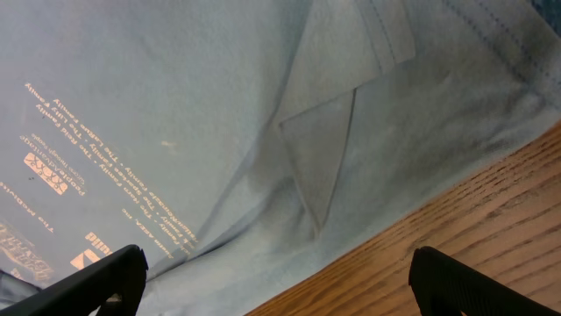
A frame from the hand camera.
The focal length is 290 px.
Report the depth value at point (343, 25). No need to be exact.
128 millimetres
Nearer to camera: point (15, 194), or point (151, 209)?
Point (151, 209)
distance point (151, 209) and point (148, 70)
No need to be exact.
104 millimetres
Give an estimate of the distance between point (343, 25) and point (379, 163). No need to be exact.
70 millimetres
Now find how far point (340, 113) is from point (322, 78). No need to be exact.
20 millimetres
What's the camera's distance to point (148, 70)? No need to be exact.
168 millimetres
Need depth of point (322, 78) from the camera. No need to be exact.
140 millimetres
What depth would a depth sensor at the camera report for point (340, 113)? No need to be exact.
145 millimetres
